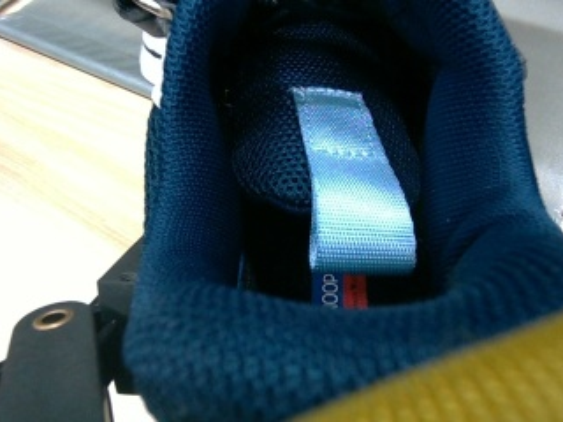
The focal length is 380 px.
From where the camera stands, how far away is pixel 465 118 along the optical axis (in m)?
0.072

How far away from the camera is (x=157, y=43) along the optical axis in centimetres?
22.5

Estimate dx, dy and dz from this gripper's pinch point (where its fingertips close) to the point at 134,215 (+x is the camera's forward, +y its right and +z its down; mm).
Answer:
(112, -98, -4)

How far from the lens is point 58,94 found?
0.277 m

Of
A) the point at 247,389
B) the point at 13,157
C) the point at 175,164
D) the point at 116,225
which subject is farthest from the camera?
the point at 13,157

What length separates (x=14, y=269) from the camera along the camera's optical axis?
0.696 ft

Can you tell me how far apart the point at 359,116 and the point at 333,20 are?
0.085 ft

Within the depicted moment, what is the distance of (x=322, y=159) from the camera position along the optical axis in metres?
0.078

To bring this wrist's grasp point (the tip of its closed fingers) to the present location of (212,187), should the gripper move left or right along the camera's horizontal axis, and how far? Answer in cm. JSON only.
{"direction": "left", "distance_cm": 2.8}

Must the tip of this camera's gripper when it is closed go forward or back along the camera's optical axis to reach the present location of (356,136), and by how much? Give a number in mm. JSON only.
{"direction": "back", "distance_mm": 29}

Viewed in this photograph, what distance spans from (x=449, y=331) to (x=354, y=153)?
43 millimetres

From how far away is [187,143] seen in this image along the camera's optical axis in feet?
0.237

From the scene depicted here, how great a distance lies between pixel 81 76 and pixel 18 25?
8.0 centimetres

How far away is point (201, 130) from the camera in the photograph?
7.4 cm

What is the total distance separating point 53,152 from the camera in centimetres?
25.1

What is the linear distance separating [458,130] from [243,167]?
44 millimetres

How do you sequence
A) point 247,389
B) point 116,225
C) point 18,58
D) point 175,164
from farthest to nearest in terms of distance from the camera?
point 18,58
point 116,225
point 175,164
point 247,389

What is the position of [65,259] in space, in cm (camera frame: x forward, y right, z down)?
(21.3, -11.7, 2.6)

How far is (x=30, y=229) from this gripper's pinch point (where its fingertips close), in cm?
19.3

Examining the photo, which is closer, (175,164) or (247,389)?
(247,389)

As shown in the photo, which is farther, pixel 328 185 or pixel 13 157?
pixel 13 157

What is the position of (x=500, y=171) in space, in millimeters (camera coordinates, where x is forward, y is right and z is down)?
(68, 41, -7)

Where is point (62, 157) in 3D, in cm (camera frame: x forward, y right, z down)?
(24.8, -13.9, -3.4)

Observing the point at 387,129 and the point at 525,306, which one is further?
the point at 387,129

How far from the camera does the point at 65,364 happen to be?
6.6cm

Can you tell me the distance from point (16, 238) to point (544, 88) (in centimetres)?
34.1

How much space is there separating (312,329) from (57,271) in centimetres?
20.2
